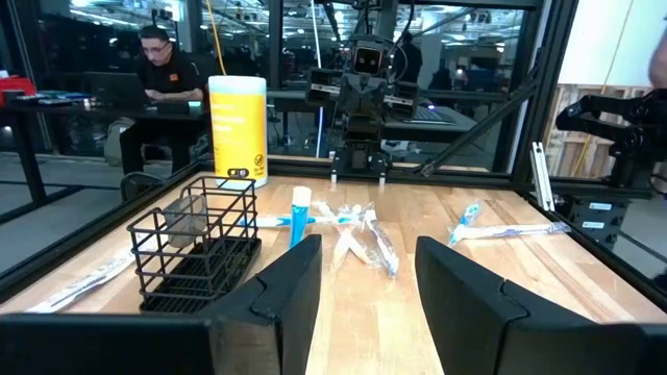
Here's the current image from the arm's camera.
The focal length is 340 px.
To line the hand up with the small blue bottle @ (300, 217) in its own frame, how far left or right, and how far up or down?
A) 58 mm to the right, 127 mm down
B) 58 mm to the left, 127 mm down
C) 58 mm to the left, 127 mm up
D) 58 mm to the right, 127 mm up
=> B
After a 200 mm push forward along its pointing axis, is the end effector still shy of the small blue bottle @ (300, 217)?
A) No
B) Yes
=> B
